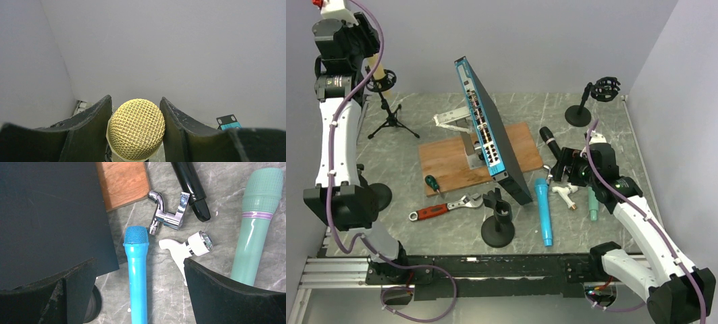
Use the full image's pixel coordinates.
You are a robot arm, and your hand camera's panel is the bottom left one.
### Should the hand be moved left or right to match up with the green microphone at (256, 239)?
The answer is right.

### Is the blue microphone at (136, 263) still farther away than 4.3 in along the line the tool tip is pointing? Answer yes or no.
No.

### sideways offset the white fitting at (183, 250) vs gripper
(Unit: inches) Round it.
Should be 3 in to the right.

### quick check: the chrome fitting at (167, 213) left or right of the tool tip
I'd say right.

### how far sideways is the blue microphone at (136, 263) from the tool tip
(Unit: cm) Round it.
Approximately 1 cm to the left.

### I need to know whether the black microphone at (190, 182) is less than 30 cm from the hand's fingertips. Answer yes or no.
Yes.

